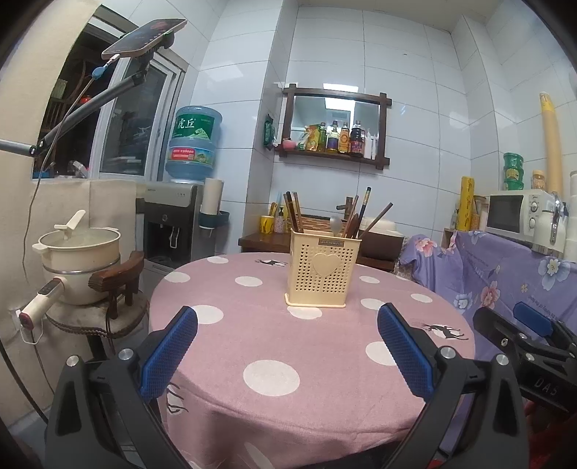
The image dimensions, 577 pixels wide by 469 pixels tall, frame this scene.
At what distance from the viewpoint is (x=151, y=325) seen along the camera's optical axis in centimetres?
29.1

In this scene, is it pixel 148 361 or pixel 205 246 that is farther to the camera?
pixel 205 246

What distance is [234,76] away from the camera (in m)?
1.095

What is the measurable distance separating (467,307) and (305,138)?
4.504 feet

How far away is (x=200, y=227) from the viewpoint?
104.5cm

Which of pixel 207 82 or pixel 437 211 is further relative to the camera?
pixel 437 211

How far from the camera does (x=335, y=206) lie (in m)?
1.469

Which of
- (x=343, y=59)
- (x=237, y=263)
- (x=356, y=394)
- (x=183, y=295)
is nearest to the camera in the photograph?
(x=356, y=394)

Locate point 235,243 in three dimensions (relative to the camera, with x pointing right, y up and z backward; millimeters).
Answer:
(-292, -50, -1210)

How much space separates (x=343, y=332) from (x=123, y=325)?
0.528 meters

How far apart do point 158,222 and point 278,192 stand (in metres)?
0.827

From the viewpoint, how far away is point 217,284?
0.513m

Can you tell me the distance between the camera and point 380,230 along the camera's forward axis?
96.5 cm

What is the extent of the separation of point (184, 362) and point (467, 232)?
142.9cm

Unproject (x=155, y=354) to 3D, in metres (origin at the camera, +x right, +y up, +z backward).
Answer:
(-0.051, -0.045, -0.066)

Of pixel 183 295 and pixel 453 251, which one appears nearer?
pixel 183 295

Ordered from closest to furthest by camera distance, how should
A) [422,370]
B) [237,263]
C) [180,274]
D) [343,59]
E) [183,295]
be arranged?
1. [422,370]
2. [183,295]
3. [180,274]
4. [237,263]
5. [343,59]

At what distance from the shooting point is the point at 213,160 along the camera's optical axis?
3.609 ft

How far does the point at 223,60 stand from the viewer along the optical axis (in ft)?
3.591

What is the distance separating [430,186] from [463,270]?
65.7 cm

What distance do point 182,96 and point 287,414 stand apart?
1540 millimetres

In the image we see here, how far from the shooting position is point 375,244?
98.1 cm

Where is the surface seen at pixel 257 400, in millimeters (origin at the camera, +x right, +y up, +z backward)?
(-34, -181, -195)
